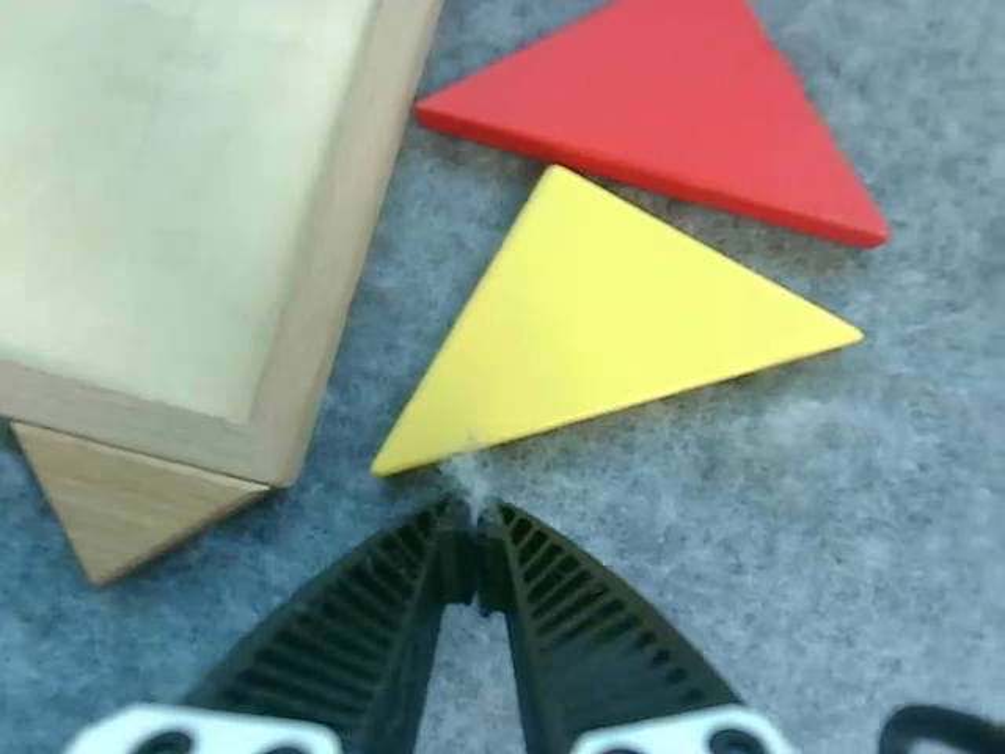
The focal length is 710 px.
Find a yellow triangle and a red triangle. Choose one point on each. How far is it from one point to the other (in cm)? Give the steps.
Yellow triangle: pixel (602, 313), depth ≈ 13.2 cm
Red triangle: pixel (671, 98), depth ≈ 13.8 cm
Difference in the image plane ≈ 4.4 cm
Depth difference = 13.8 - 13.2 = 0.6 cm
Distance = √(difference in the image plane² + depth difference²) = √(4.4² + 0.6²) = 4.4 cm
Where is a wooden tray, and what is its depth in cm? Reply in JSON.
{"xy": [200, 148], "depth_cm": 14.0}
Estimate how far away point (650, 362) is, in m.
0.13
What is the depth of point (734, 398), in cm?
14.0
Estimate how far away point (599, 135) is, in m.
0.14
